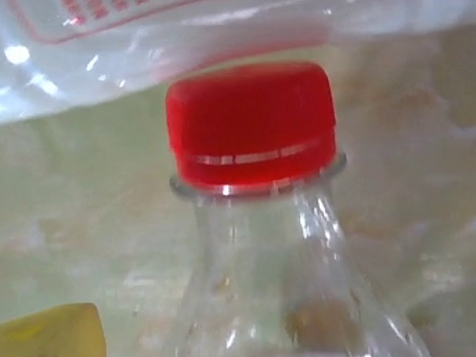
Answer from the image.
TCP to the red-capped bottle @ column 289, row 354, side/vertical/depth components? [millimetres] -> left 3, then down 18, then forward 9
